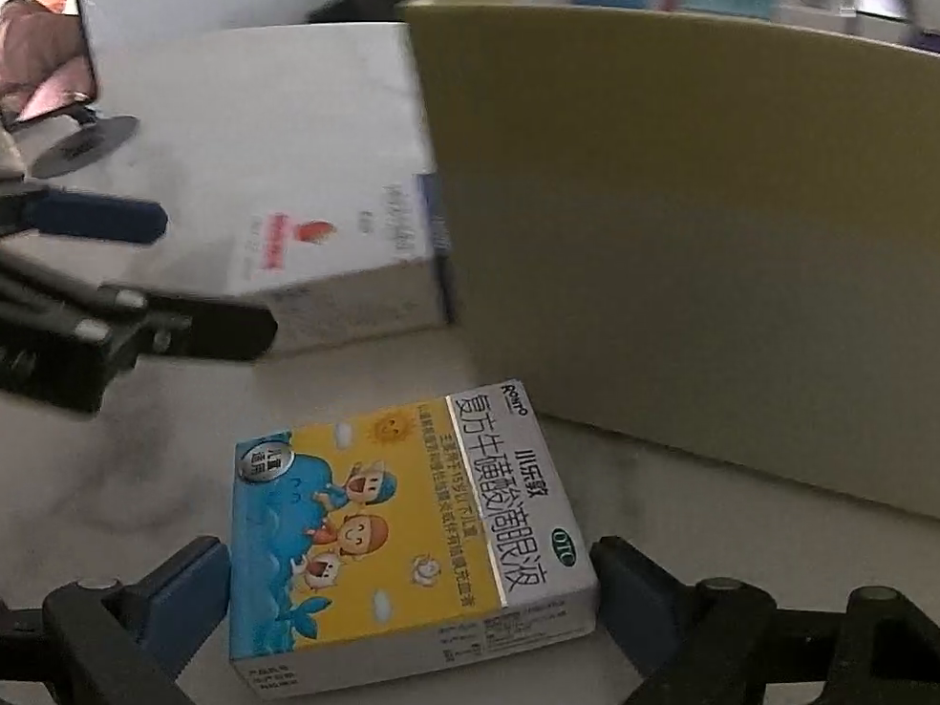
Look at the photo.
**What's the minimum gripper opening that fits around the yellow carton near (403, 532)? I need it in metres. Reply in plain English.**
A gripper closing on the yellow carton near (403, 532) needs an opening of about 0.07 meters.

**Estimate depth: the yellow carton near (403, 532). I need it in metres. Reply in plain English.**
In this image, the depth of the yellow carton near (403, 532) is roughly 0.14 meters.

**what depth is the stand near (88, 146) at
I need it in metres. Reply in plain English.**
The stand near (88, 146) is at a depth of 0.45 meters.

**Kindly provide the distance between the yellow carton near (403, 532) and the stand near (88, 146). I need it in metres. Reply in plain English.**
From the yellow carton near (403, 532) to the stand near (88, 146) it is 0.43 meters.

